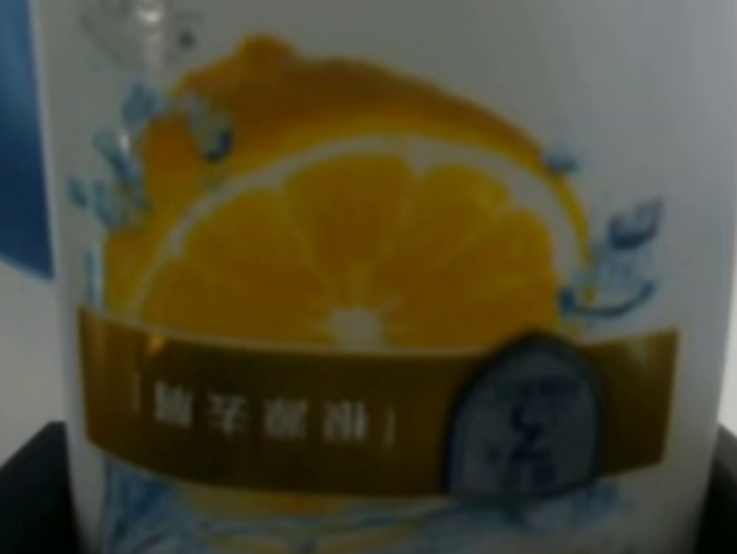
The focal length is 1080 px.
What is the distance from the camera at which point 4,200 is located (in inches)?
12.15

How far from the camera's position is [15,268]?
31.7 centimetres

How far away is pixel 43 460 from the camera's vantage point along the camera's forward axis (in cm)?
10.9

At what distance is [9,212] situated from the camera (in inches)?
12.18

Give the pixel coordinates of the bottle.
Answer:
(378, 202)

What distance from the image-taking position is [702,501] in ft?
0.376

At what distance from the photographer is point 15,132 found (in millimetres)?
303
